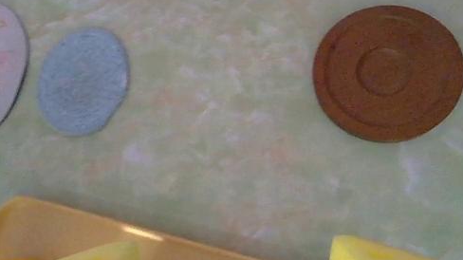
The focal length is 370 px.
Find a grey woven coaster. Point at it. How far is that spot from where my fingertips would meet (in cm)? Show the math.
Where the fingertips would meet: at (235, 255), depth ≈ 9.3 cm
Grey woven coaster: at (83, 81), depth ≈ 36.2 cm
Forward = object depth - fingertip depth = 36.2 - 9.3 = 26.9 cm
Right of the fingertips ≈ -14.4 cm
Down from the fingertips ≈ -6.5 cm
Distance = √(forward² + right² + down²) = √(26.9² + (-14.4)² + (-6.5)²) = 31.2 cm
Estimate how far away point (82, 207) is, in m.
0.338
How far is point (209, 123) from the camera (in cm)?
32.3
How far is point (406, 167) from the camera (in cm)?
27.3
